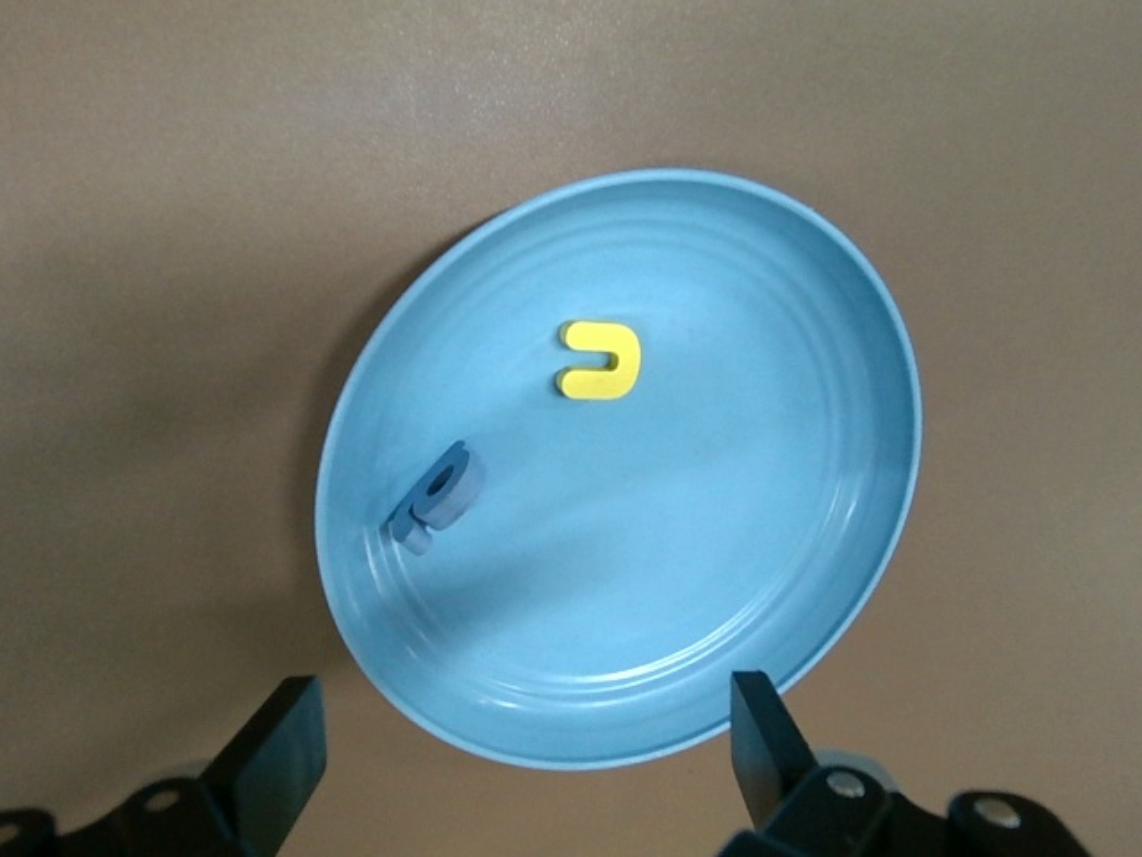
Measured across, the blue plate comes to 192 millimeters.
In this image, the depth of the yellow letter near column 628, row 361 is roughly 210 millimeters.
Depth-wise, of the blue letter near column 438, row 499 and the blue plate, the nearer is the blue letter.
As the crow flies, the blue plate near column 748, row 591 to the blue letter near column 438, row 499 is 127 millimeters.
